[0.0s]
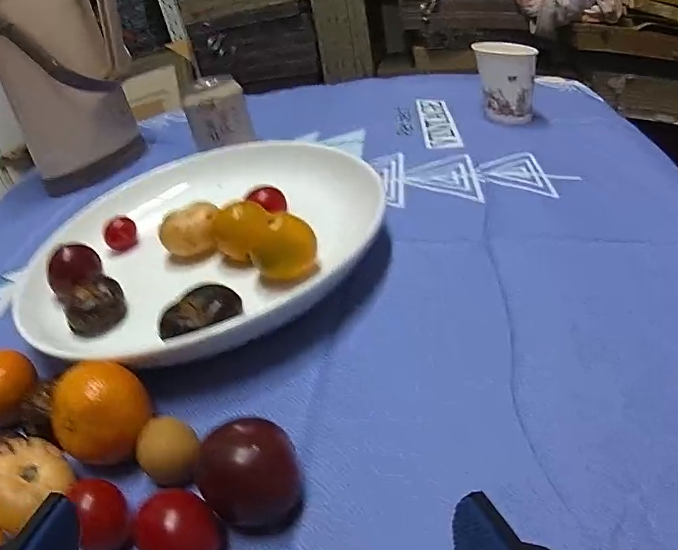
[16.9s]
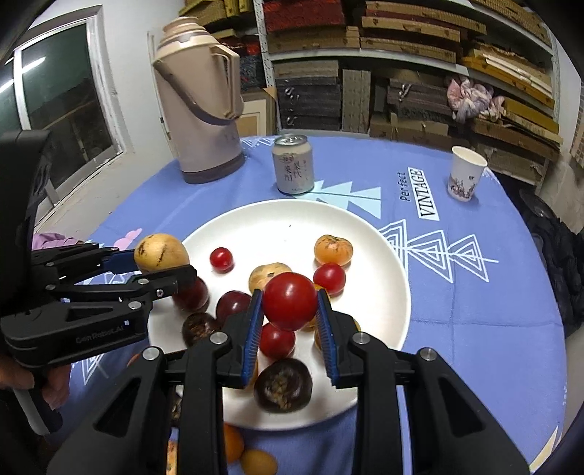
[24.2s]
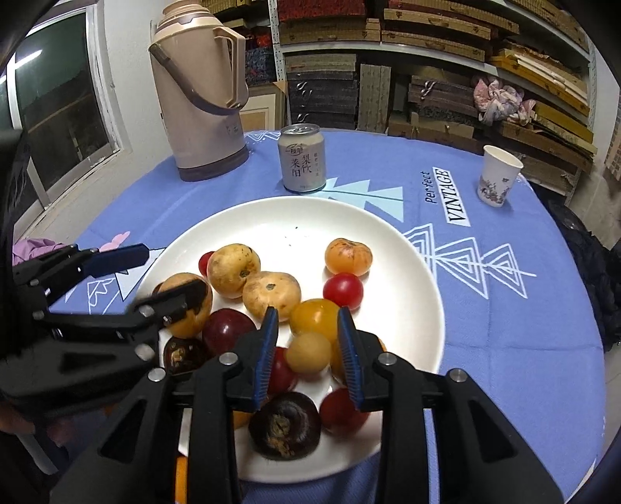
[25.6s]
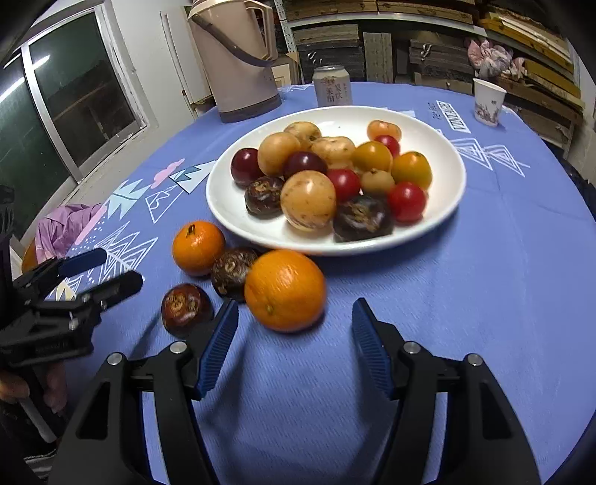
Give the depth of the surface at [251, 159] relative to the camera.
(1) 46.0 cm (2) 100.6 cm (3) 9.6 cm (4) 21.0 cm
(4)
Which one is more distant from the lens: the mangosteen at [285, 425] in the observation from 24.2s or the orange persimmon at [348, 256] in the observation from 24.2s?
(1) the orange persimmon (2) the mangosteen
(1)
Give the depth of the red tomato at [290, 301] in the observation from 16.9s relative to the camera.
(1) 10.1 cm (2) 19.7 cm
(1)
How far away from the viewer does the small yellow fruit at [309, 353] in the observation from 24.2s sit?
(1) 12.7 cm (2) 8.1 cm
(1)
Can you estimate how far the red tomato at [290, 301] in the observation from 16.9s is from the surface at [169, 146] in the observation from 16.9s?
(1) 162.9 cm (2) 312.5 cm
(1)
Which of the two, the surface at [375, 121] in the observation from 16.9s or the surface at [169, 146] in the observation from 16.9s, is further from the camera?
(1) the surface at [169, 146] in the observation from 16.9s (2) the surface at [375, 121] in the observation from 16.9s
(1)
